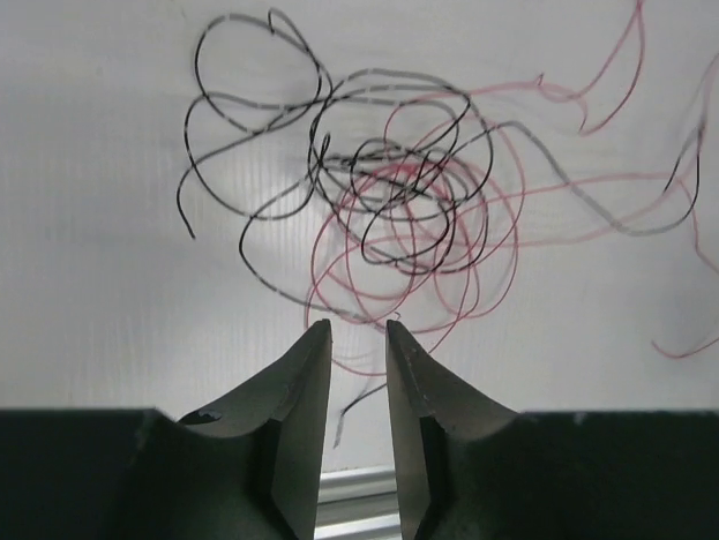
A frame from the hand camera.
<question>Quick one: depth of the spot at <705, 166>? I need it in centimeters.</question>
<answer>It's about 36.7 cm away.</answer>
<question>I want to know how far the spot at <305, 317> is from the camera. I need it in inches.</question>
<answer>Roughly 10.8 in from the viewpoint.</answer>
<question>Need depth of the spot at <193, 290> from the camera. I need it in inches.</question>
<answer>About 9.8 in.</answer>
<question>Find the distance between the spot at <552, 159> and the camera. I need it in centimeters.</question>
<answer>About 31.4 cm.</answer>
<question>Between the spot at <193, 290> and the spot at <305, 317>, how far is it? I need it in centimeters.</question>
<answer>6.6 cm or so.</answer>
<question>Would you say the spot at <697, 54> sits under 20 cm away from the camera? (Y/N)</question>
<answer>N</answer>
